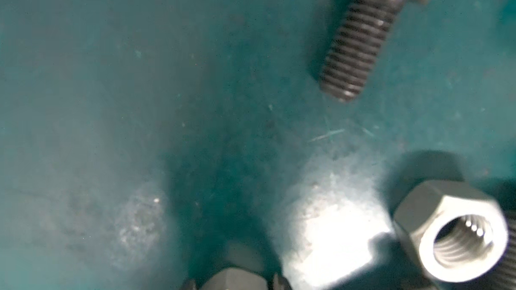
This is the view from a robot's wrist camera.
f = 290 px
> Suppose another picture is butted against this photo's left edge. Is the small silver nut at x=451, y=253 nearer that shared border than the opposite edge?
no
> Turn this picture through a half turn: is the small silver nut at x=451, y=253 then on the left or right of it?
left
